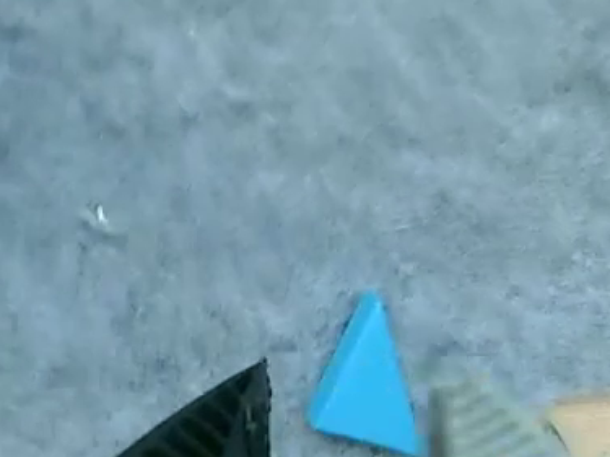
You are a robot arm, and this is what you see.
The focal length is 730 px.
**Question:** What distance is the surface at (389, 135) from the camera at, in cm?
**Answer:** 15.5 cm

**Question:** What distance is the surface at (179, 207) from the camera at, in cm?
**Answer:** 16.1 cm

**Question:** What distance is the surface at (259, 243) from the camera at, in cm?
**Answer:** 16.3 cm

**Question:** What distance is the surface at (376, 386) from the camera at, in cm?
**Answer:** 17.3 cm

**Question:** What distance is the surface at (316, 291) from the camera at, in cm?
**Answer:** 16.7 cm

